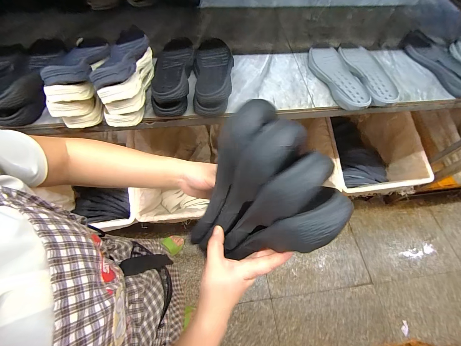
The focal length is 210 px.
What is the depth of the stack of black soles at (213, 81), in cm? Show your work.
Opposite edges: (214, 37), (212, 116)
Physical size ≈ 21.8 cm
Size in pixels = √((214 − 212)² + (116 − 37)²) = 79 px
Distance from the camera = focal length × physical size ÷ size in pixels = 210 × 21.8 ÷ 79 = 57.9 cm
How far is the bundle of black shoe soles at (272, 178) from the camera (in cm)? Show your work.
Opposite edges: (198, 220), (349, 219)
Physical size ≈ 21.1 cm
Size in pixels = √((349 − 198)² + (220 − 219)²) = 151 px
Distance from the camera = focal length × physical size ÷ size in pixels = 210 × 21.1 ÷ 151 = 29.3 cm
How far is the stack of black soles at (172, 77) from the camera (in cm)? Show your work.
Opposite edges: (177, 38), (166, 116)
Physical size ≈ 21.7 cm
Size in pixels = √((177 − 166)² + (116 − 38)²) = 79 px
Distance from the camera = focal length × physical size ÷ size in pixels = 210 × 21.7 ÷ 79 = 57.7 cm
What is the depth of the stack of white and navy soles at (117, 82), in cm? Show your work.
Opposite edges: (134, 25), (109, 125)
Physical size ≈ 26.1 cm
Size in pixels = √((134 − 109)² + (125 − 25)²) = 103 px
Distance from the camera = focal length × physical size ÷ size in pixels = 210 × 26.1 ÷ 103 = 53.2 cm
